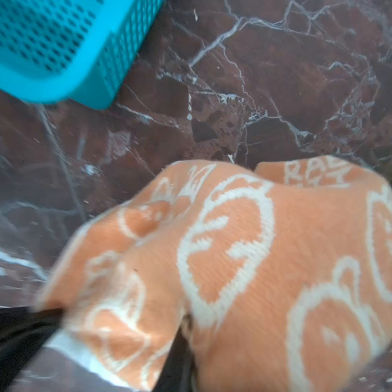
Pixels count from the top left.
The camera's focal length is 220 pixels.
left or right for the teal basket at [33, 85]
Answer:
The answer is left.
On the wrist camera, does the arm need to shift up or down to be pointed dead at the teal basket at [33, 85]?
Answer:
Head up to aim at the teal basket at [33, 85].
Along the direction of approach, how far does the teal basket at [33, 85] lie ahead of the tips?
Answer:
Approximately 91 millimetres.
